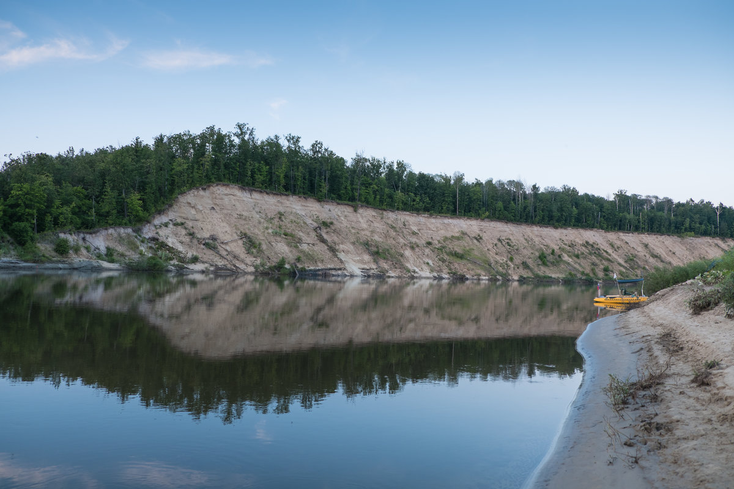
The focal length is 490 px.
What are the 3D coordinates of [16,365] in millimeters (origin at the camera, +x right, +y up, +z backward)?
(-9888, -3411, -13828)

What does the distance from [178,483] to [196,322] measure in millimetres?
15908

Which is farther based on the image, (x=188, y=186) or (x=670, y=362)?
(x=188, y=186)

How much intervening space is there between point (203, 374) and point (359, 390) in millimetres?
4352

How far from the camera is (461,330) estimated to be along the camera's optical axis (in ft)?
82.1

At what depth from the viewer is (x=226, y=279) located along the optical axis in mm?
57094

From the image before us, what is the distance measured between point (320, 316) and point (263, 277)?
125 ft

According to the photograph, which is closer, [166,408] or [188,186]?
[166,408]

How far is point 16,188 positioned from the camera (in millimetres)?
63750

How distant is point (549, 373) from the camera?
1666cm

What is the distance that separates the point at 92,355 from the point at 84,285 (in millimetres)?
28214

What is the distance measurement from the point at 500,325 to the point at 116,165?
69062 millimetres

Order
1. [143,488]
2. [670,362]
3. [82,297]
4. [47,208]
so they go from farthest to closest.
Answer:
[47,208] > [82,297] > [670,362] > [143,488]

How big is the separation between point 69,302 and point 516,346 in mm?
23981

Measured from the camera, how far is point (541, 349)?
21016mm

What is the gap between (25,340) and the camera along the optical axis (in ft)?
55.2

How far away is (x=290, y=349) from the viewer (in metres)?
17.6

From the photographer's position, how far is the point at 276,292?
1649 inches

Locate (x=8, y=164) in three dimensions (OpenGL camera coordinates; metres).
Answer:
(-52.79, 11.77, -72.19)

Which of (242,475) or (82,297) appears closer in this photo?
(242,475)

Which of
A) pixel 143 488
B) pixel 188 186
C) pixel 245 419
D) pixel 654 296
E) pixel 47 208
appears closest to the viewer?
pixel 143 488

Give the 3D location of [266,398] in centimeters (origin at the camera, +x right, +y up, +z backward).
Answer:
(-241, -372, -1180)

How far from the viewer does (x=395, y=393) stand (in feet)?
43.3
